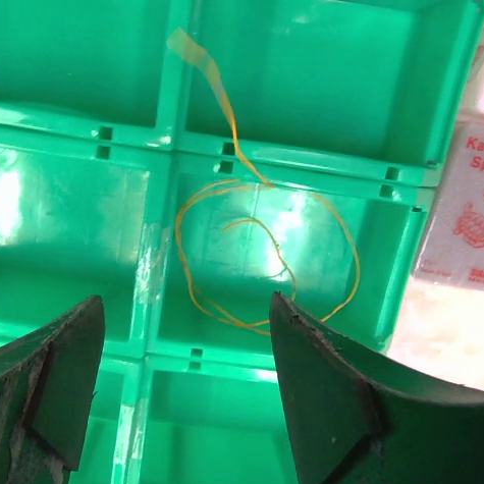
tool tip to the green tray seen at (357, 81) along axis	18 cm
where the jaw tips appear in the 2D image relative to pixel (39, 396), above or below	above
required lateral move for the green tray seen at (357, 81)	right
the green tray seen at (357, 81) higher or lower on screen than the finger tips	higher
